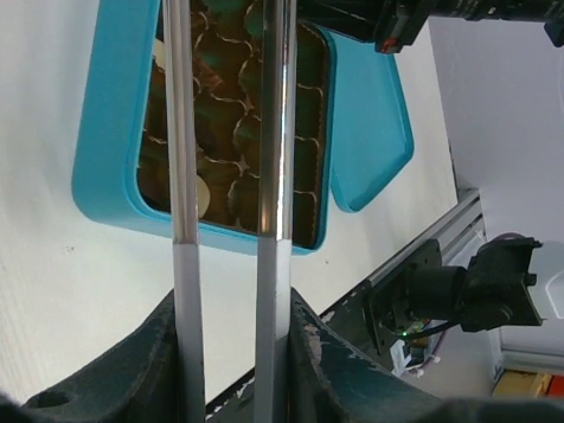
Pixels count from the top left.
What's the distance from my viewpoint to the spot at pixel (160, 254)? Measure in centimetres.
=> 34.2 centimetres
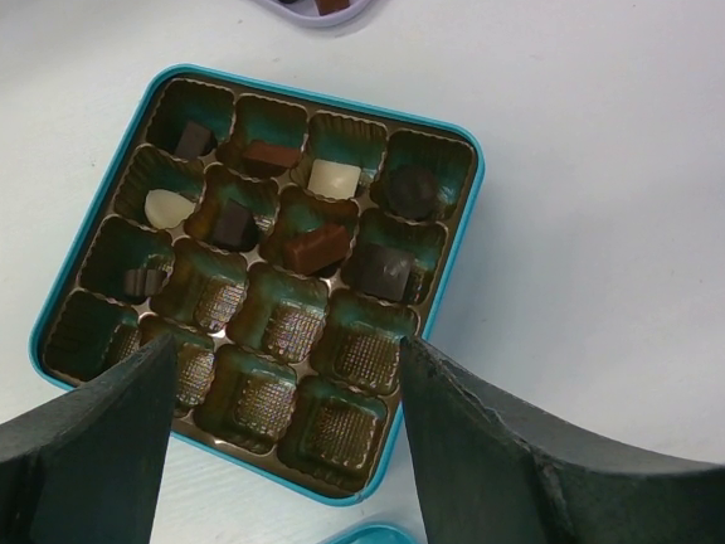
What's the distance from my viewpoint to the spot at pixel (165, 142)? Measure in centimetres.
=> 30.1 centimetres
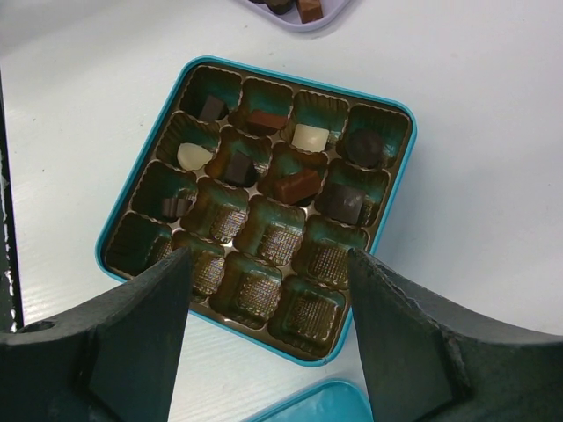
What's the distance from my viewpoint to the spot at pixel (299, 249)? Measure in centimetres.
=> 26.2 centimetres
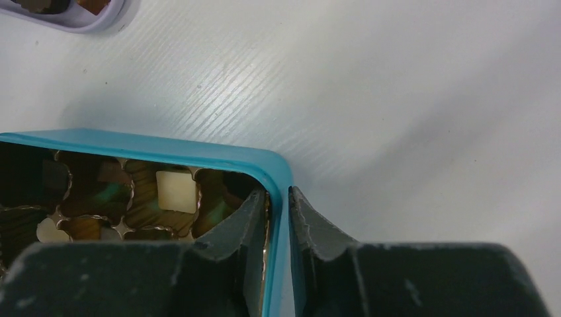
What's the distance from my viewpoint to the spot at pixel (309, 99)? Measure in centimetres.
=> 18.4 centimetres
